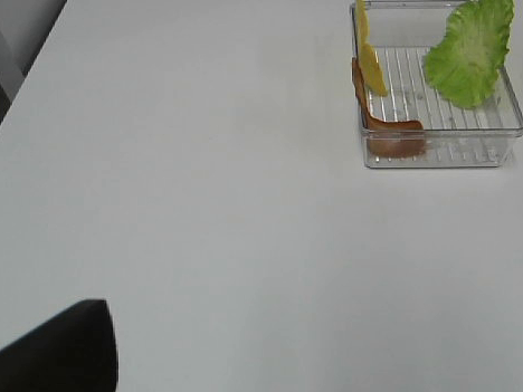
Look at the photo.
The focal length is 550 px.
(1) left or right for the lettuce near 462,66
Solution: Right.
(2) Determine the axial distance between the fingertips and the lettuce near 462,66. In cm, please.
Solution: 41.7 cm.
